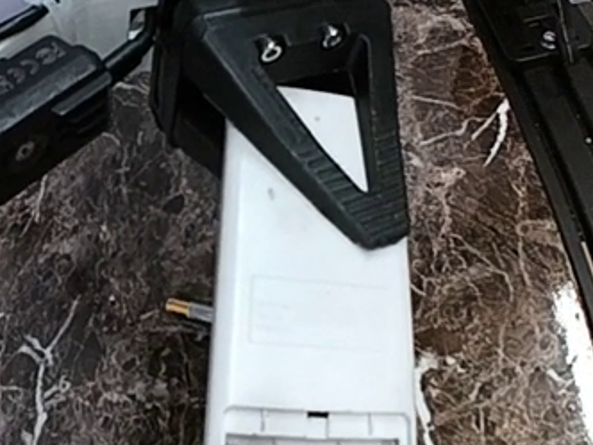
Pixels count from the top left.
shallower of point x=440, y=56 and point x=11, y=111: Point x=11, y=111.
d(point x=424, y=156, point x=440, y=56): 0.094 m.
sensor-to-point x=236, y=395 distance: 0.143 m.
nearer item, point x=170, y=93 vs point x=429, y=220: Point x=170, y=93.
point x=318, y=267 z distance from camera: 0.162 m.
